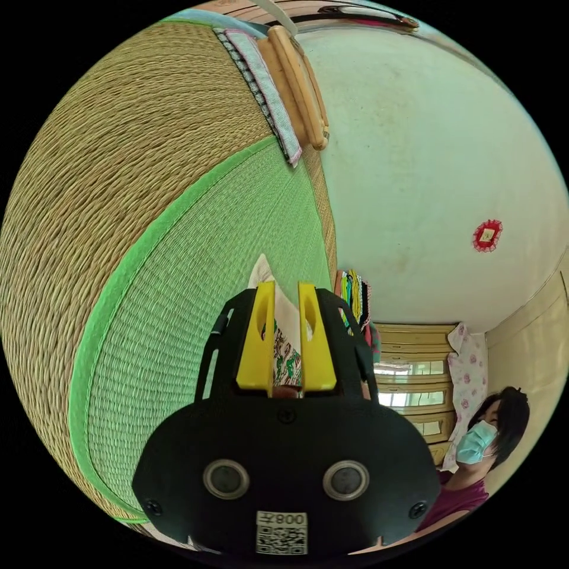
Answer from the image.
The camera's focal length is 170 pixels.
Let me know the depth of the spot at [252, 261]. Answer: The distance from the camera to the spot at [252, 261] comes out to 0.27 meters.
Pick the farther one: the spot at [393, 313] or the spot at [320, 192]. Answer: Measured from the camera, the farther of the spot at [393, 313] and the spot at [320, 192] is the spot at [393, 313].
The spot at [189, 317] is how far from the camera? Answer: The estimated depth of the spot at [189, 317] from the camera is 0.16 meters.
In this picture, how far from the camera is the spot at [386, 216]? Answer: The image puts the spot at [386, 216] at a depth of 0.94 meters.
